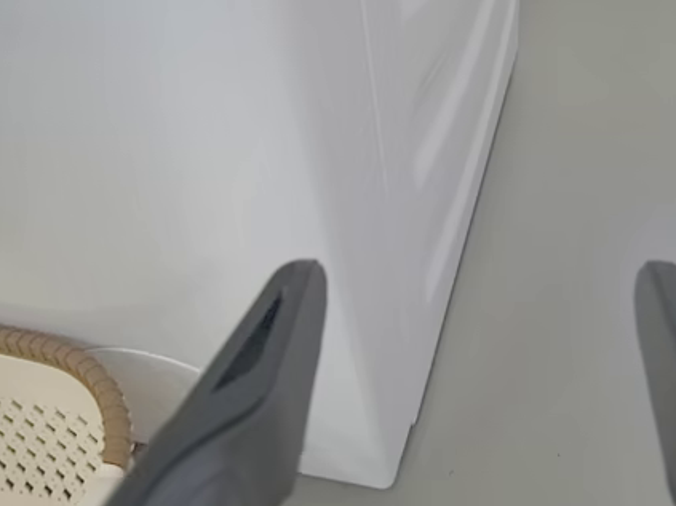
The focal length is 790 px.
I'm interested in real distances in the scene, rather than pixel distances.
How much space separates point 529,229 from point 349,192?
303mm

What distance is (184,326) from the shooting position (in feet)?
1.096

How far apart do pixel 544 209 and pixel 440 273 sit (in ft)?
0.462

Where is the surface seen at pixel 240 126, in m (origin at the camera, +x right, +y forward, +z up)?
(-0.028, 0.228, 0.036)

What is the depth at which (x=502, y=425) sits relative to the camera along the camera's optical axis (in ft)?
1.485

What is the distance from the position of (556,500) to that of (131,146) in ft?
0.977

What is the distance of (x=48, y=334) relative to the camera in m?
0.373

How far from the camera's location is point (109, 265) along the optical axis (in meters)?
0.311

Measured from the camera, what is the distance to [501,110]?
60.9 centimetres

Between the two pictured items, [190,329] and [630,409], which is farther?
[630,409]

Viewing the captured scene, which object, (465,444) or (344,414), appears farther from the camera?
(465,444)

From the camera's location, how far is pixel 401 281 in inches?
13.96

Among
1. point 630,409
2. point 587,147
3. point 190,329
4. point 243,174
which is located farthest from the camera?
point 587,147

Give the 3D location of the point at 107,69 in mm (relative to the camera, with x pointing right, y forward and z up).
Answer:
(-65, 225, 52)

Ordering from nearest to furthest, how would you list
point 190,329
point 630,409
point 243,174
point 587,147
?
point 243,174
point 190,329
point 630,409
point 587,147

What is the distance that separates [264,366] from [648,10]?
0.689 meters

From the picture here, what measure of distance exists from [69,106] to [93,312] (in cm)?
12.3

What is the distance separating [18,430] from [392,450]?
0.603 feet

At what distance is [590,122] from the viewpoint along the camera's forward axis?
588 millimetres

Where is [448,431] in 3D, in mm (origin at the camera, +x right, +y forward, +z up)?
(63, 455, -101)

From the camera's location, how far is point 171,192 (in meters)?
0.263

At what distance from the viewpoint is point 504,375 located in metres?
0.470

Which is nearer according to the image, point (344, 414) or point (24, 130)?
point (24, 130)
